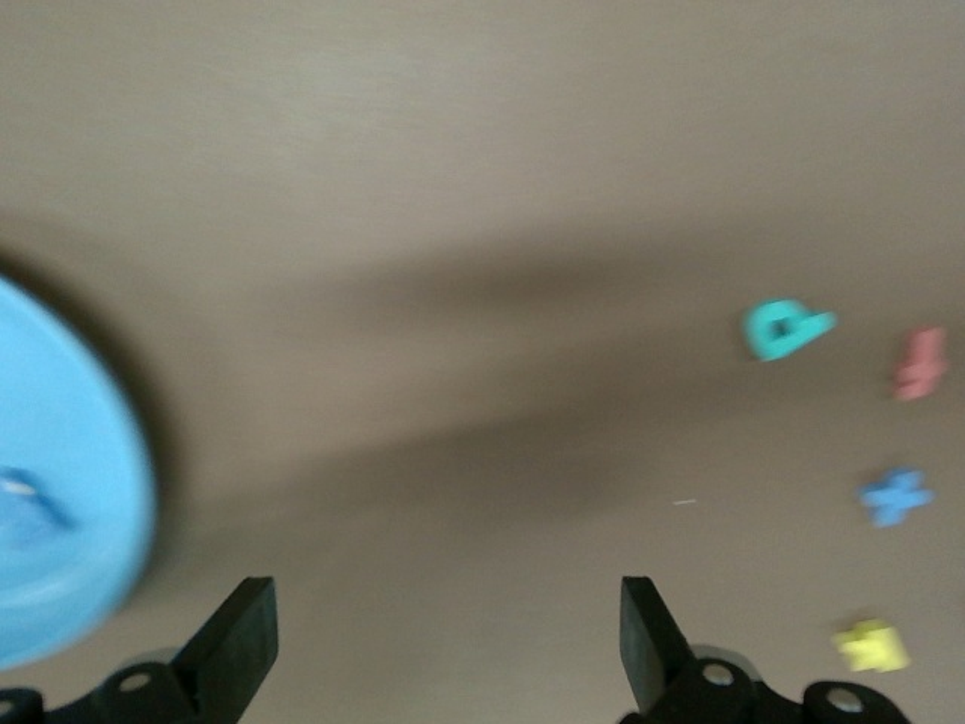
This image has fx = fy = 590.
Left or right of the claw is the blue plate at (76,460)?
Left
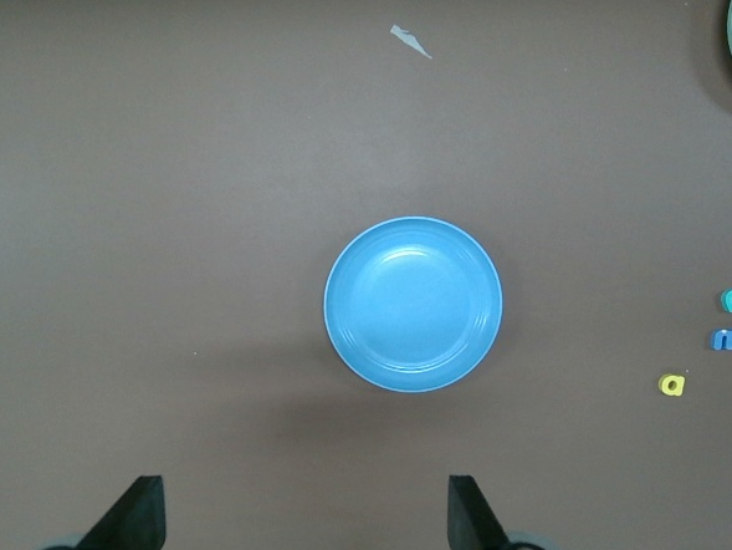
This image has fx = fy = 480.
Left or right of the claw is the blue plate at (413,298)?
Right
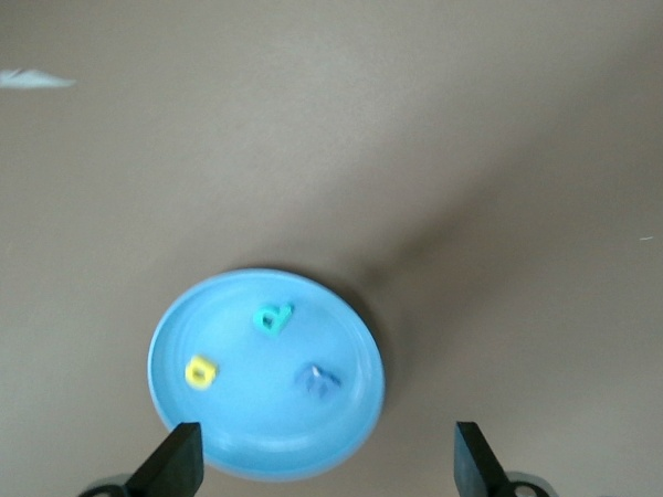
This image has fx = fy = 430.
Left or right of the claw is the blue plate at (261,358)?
Left
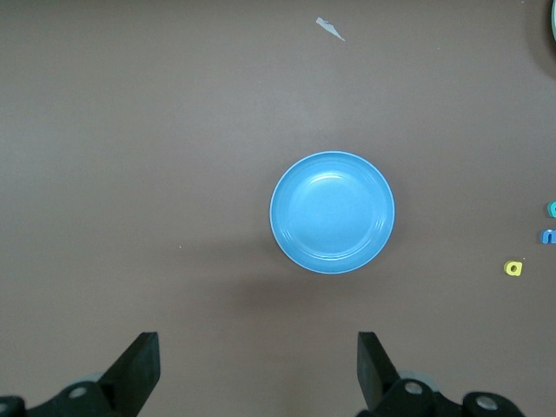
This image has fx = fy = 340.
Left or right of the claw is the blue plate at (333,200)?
Right
